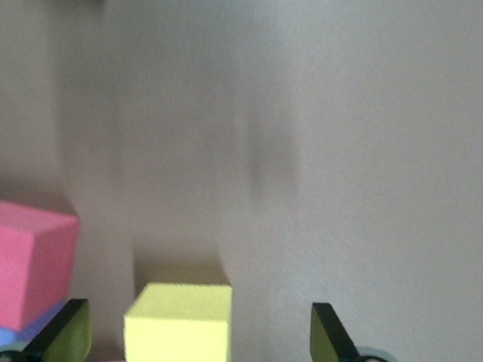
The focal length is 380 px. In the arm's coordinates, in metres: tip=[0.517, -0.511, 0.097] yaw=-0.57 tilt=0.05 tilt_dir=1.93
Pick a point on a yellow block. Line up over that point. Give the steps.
Yellow block: pixel (177, 323)
Spot straight below the gripper: (216, 258)
Error right in the picture ~ -0.016 m
Error up in the picture ~ -0.015 m
Picture right, in the arm's axes = (cos(yaw), sin(yaw)) = (cos(-0.57), sin(-0.57)) = (0.842, -0.540)
Picture up, in the arm's axes = (-sin(yaw), cos(yaw)) = (0.540, 0.842)
Move = error right * picture right + error up * picture up = -0.016 * (0.842, -0.540) + (-0.015) * (0.540, 0.842) = (-0.022, -0.004) m
Goal = tip + move = (0.517, -0.511) + (-0.022, -0.004) = (0.495, -0.515) m
Length of the move = sqrt((-0.022)**2 + (-0.004)**2) = 0.022 m
Lined up to begin with (within 0.02 m)? 0.022 >= 0.02, so no
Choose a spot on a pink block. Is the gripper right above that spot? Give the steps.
Pink block: pixel (2, 258)
Spot straight below the gripper: (216, 258)
Error right in the picture ~ -0.111 m
Error up in the picture ~ 0.019 m
Picture right, in the arm's axes = (cos(yaw), sin(yaw)) = (cos(-0.57), sin(-0.57)) = (0.842, -0.540)
Picture up, in the arm's axes = (-sin(yaw), cos(yaw)) = (0.540, 0.842)
Move = error right * picture right + error up * picture up = -0.111 * (0.842, -0.540) + 0.019 * (0.540, 0.842) = (-0.083, 0.076) m
Goal = tip + move = (0.517, -0.511) + (-0.083, 0.076) = (0.434, -0.435) m
Length of the move = sqrt((-0.083)**2 + 0.076**2) = 0.113 m
Lined up (within 0.02 m)? 0.113 >= 0.02, so no
